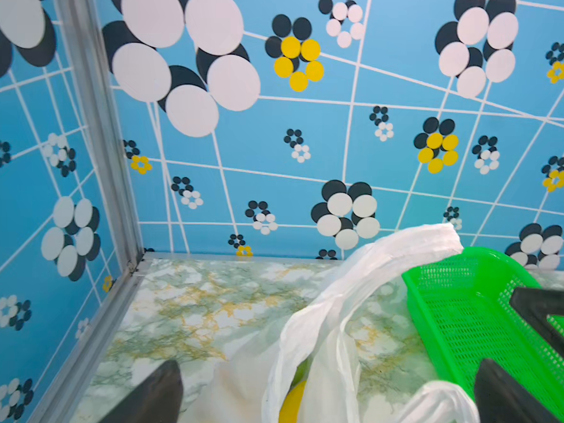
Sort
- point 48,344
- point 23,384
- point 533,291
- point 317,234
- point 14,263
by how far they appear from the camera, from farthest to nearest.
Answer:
1. point 317,234
2. point 48,344
3. point 23,384
4. point 14,263
5. point 533,291

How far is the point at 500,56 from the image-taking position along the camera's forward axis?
0.517 meters

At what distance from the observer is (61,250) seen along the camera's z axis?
0.565m

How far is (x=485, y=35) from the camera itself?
503 millimetres

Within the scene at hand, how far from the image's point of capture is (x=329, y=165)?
0.649 meters

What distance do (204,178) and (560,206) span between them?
80.9 centimetres

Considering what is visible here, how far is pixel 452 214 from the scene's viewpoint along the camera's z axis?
27.33 inches

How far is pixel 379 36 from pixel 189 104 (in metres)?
0.357

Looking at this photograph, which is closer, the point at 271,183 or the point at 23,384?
the point at 23,384

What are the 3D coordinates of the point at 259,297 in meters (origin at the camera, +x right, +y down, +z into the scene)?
(-0.037, 0.156, 0.652)

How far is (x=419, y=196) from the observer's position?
67.6 centimetres

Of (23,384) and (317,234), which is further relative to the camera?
(317,234)

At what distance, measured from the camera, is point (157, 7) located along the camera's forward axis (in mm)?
521

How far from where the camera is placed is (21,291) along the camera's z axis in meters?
0.497

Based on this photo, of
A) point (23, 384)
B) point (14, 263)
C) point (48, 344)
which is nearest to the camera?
point (14, 263)

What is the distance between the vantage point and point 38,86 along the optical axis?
19.06 inches

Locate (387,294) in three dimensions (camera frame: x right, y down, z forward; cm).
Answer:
(22.7, 16.3, 65.9)

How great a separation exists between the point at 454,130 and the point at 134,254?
2.360 ft

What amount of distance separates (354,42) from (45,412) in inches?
28.11

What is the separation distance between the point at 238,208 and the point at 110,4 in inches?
15.42

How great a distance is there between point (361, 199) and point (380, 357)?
0.297 m

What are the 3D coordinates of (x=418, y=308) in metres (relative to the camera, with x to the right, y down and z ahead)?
(0.233, 0.151, 0.516)
